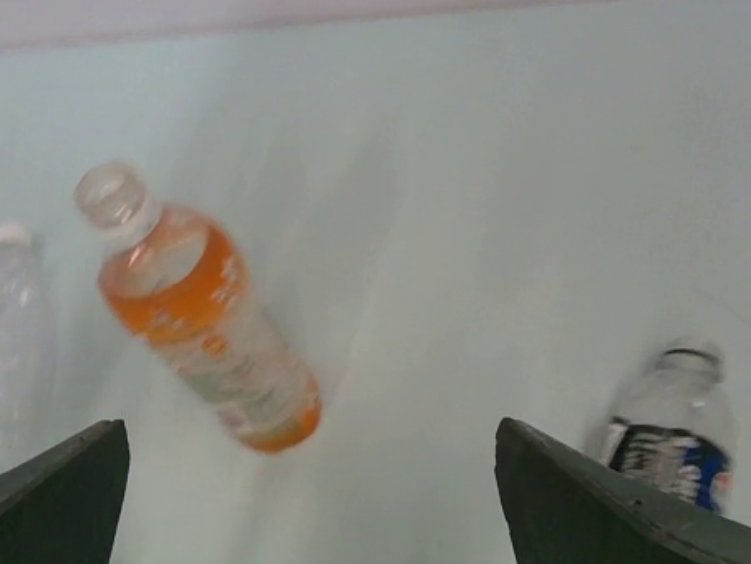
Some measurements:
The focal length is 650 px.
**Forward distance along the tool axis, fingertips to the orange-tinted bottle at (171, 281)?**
12.0 centimetres

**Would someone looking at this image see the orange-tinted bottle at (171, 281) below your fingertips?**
No

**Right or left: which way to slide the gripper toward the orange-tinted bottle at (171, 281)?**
Left

